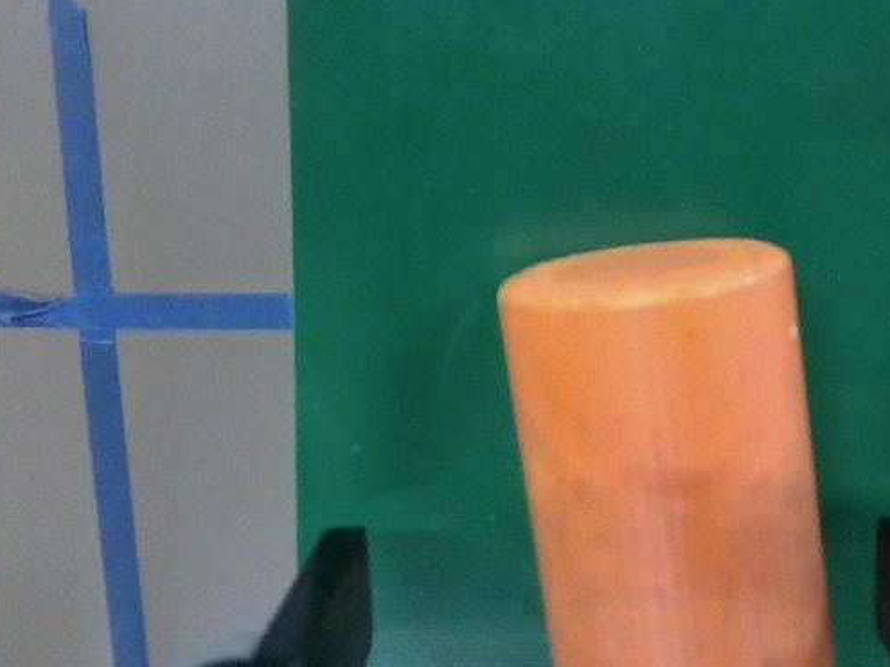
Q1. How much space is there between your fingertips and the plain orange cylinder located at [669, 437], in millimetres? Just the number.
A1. 46

